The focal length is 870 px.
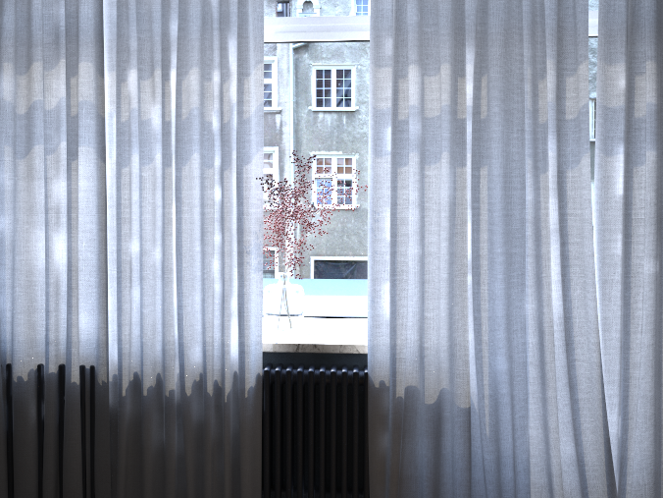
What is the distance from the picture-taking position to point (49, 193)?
3.57 metres

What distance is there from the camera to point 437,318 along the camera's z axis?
3.53 meters

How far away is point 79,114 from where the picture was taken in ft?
11.8

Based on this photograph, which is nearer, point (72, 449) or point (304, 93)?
point (72, 449)

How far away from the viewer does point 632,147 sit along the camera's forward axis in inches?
136

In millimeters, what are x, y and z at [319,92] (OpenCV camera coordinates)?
(-56, -701, 3900)

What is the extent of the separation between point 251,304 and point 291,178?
68 centimetres

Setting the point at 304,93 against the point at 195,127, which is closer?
the point at 195,127

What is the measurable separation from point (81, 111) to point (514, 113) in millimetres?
1767

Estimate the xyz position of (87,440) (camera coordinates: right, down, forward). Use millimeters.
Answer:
(-1041, 817, 3671)

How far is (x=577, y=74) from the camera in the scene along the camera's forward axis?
3.45 meters

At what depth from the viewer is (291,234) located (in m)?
3.72

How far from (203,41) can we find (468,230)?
51.6 inches

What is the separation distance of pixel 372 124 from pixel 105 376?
1517mm

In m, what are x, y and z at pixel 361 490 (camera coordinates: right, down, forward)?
(0.13, 1.04, 3.79)

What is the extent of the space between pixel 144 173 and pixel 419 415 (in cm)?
149

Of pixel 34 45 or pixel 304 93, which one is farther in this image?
pixel 304 93

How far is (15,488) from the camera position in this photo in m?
3.65

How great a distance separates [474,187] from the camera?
3.47 metres

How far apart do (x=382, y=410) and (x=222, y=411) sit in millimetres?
656

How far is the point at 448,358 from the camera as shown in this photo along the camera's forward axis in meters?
3.56
